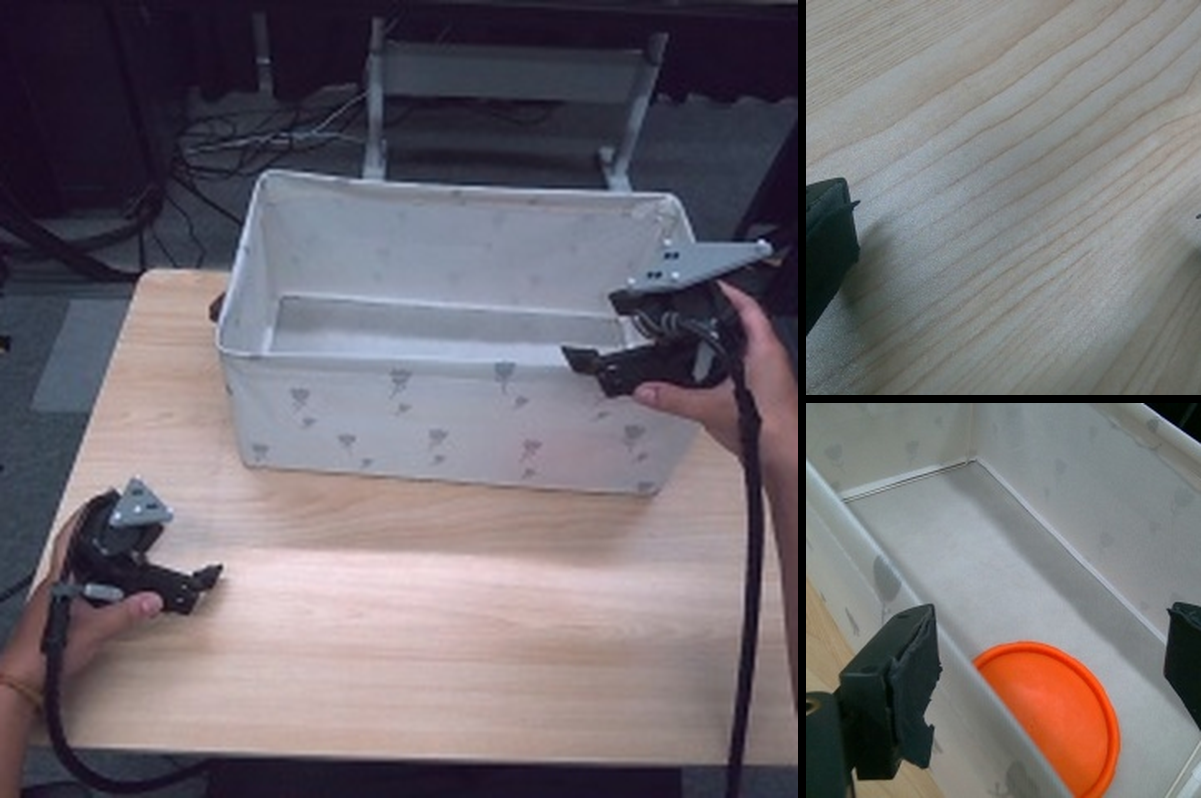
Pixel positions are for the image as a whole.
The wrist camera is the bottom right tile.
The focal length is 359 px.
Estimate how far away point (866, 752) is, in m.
0.070
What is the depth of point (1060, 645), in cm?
36.8
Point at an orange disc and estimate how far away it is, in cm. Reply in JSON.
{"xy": [1053, 713], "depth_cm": 32.1}
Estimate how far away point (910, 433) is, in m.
0.410
